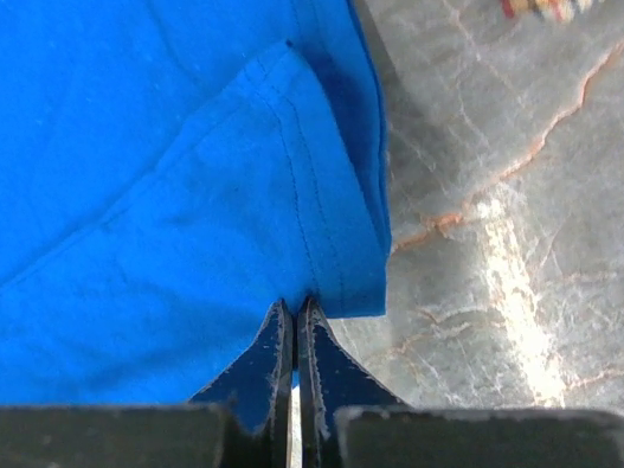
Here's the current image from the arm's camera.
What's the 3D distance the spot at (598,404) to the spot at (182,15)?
A straight line from the spot at (598,404) to the spot at (182,15) would be 20.0 cm long.
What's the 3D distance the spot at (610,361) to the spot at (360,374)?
A straight line from the spot at (610,361) to the spot at (360,374) would be 12.4 cm long.
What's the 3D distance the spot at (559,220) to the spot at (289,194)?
A straight line from the spot at (559,220) to the spot at (289,194) would be 9.0 cm long.
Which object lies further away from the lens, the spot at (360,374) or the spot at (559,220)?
Looking at the spot at (360,374) and the spot at (559,220), the one further back is the spot at (559,220).
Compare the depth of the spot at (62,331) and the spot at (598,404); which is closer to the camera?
Checking the spot at (62,331) against the spot at (598,404), the one with less depth is the spot at (598,404).
